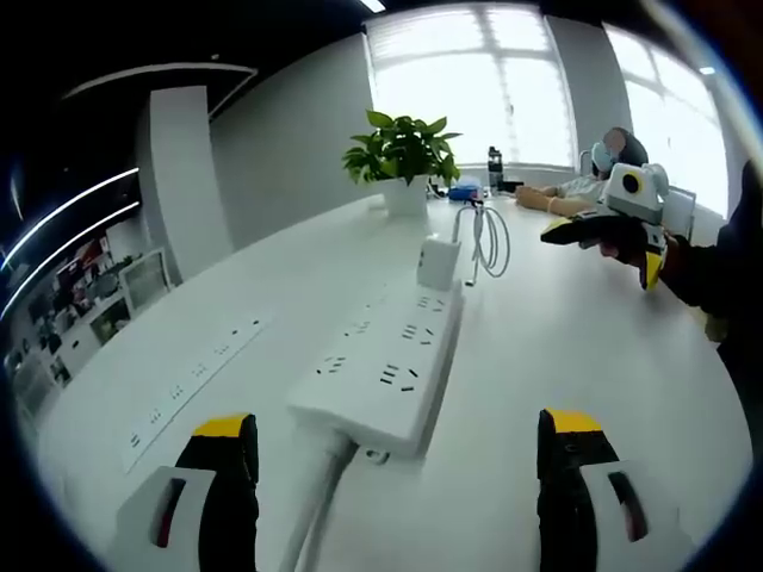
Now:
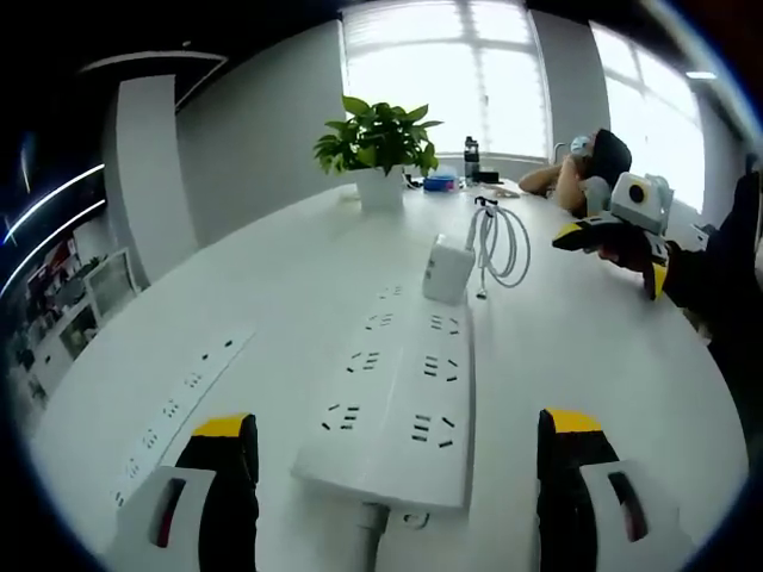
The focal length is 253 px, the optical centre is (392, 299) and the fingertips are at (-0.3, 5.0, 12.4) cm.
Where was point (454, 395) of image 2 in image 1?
[425, 355]
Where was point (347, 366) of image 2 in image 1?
[344, 332]
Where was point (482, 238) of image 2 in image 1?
[474, 235]
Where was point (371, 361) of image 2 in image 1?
[363, 327]
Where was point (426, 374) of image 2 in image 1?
[403, 337]
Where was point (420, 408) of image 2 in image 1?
[392, 360]
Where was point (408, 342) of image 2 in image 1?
[395, 315]
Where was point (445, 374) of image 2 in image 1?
[420, 339]
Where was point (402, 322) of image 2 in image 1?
[394, 301]
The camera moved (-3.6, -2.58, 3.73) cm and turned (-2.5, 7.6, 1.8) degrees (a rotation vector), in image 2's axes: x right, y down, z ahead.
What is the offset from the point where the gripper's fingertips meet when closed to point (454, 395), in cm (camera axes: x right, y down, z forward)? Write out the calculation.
Same point in image 1: (425, 355)
Lens distortion: too large to triangulate
Depth by eye ≈ 13.9 cm
Right of the camera ≈ 3.7 cm
Down from the camera ≈ 5.6 cm
From the fingertips = (right, down, depth) - fingertips = (3.7, 5.6, 13.9) - (-0.3, 5.0, 12.4) = (4.0, 0.6, 1.5) cm
If I closed now, would that point be between the fingertips? maybe
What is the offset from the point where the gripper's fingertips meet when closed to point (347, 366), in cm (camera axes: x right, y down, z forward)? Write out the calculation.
Same point in image 1: (344, 332)
Lens distortion: small
With the camera's turn undone = (344, 332) rotated by (2.5, -7.6, -1.8) degrees = (309, 324)
Disparity in y = 324 - 366 = -42 px
Pixels from centre = 324 - 299 = 25 px
Depth = (focal length × move down - pixels from centre × move ahead) / disparity = (253 × (-2.58) - 25 × 3.73) / (-42) = (-652.74 - 93.25) / (-42) = -745.99 / (-42) = 17.8 cm
Right of the camera ≈ -3.3 cm
Down from the camera ≈ 4.9 cm
From the fingertips = (right, down, depth) - fingertips = (-3.3, 4.9, 17.8) - (-0.3, 5.0, 12.4) = (-3.0, -0.1, 5.4) cm
If I closed now, would that point be between the fingertips? no
